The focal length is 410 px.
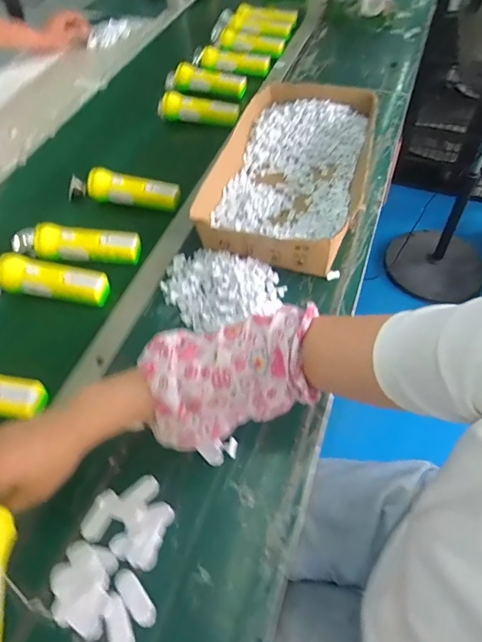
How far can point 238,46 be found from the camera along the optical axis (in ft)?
3.44

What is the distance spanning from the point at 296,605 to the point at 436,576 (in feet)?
0.93

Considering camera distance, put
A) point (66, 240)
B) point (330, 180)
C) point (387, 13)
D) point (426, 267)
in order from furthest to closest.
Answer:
1. point (426, 267)
2. point (387, 13)
3. point (330, 180)
4. point (66, 240)

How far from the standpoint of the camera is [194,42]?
1.25 m

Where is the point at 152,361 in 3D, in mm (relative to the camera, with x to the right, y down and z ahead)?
(-87, 40, 399)

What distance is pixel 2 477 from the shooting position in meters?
0.35

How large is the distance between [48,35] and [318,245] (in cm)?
109.6

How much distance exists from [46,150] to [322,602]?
3.203ft

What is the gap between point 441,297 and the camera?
1.47 m

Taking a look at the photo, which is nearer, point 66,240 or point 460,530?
point 460,530

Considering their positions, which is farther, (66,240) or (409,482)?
(66,240)

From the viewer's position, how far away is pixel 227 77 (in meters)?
0.96

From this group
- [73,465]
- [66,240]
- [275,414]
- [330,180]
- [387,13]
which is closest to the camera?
[73,465]

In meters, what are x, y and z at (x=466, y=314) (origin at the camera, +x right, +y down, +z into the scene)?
(0.163, -0.005, 0.297)

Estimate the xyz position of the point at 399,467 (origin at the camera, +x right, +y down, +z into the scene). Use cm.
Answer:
(21.6, 20.0, 55.9)

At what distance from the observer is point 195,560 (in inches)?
16.91

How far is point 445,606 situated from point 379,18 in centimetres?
131.4

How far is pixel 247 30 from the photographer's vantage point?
1.09 meters

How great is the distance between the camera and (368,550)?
49.2 centimetres

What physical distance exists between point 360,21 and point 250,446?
4.088ft

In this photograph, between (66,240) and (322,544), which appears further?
(66,240)

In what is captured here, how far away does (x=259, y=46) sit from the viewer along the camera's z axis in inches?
41.64

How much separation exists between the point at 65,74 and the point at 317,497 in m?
1.20
